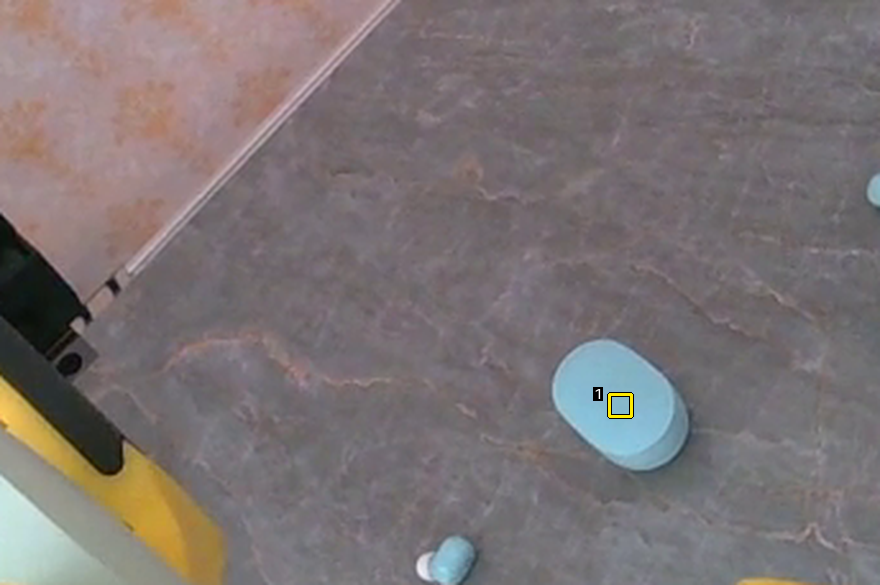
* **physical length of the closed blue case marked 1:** 6.1cm.
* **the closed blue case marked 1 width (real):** 4.1cm.
